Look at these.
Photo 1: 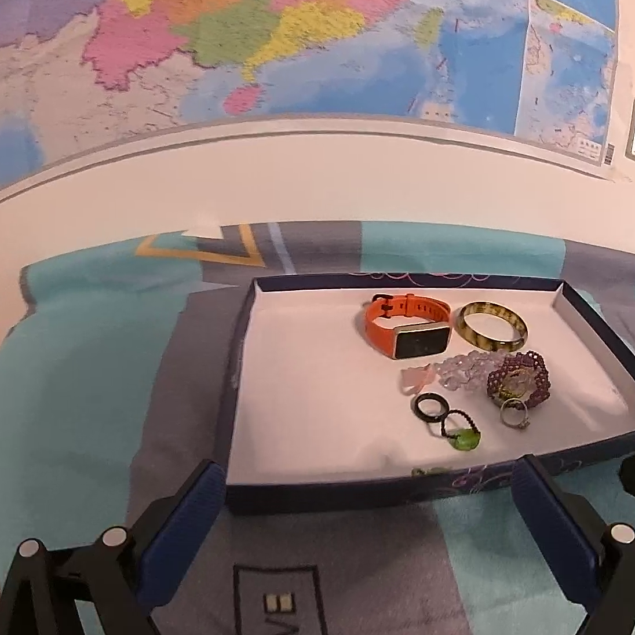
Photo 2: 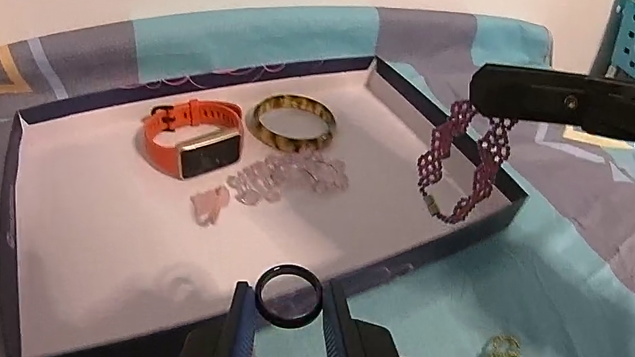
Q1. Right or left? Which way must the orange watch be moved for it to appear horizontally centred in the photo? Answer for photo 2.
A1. right

